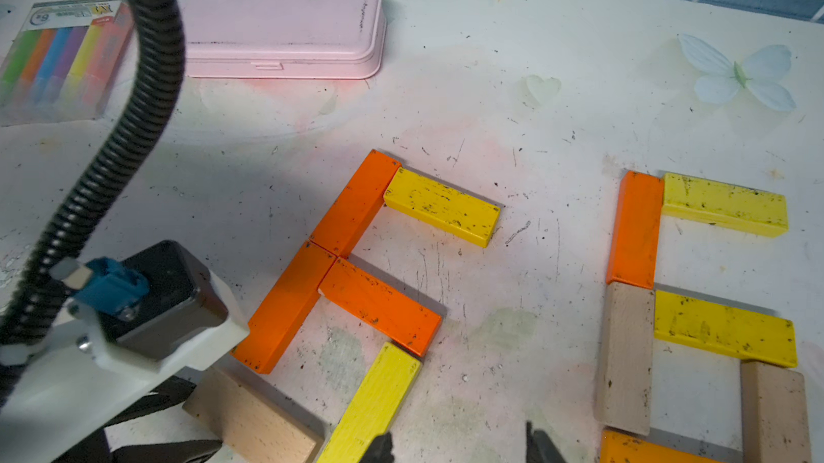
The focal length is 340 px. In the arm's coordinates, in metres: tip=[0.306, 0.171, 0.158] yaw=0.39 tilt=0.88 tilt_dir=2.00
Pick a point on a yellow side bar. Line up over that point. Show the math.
Yellow side bar: pixel (366, 416)
Spot straight below the gripper: (463, 429)
Gap right in the image ≈ -0.062 m
Gap up in the image ≈ 0.007 m
Image right, in the arm's axes = (cos(yaw), sin(yaw)) = (cos(0.39), sin(0.39)) = (0.925, 0.380)
Image up, in the arm's axes = (-sin(yaw), cos(yaw)) = (-0.380, 0.925)
Move = gap right * image right + gap up * image up = -0.062 * (0.925, 0.380) + 0.007 * (-0.380, 0.925) = (-0.060, -0.017) m
New position = tip + move = (0.306, 0.171) + (-0.060, -0.017) = (0.246, 0.154) m
Length of the move = sqrt((-0.060)^2 + (-0.017)^2) = 0.062 m
Already lined up (within 0.02 m)? 0.062 >= 0.02, so no
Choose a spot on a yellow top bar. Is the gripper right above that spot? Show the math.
Yellow top bar: pixel (442, 207)
Spot straight below the gripper: (463, 429)
Gap right in the image ≈ -0.015 m
Gap up in the image ≈ 0.149 m
Image right, in the arm's axes = (cos(yaw), sin(yaw)) = (cos(0.39), sin(0.39)) = (0.925, 0.380)
Image up, in the arm's axes = (-sin(yaw), cos(yaw)) = (-0.380, 0.925)
Move = gap right * image right + gap up * image up = -0.015 * (0.925, 0.380) + 0.149 * (-0.380, 0.925) = (-0.070, 0.132) m
New position = tip + move = (0.306, 0.171) + (-0.070, 0.132) = (0.236, 0.303) m
Length of the move = sqrt((-0.070)^2 + 0.132^2) = 0.149 m
Lined up (within 0.02 m)? 0.149 >= 0.02, so no
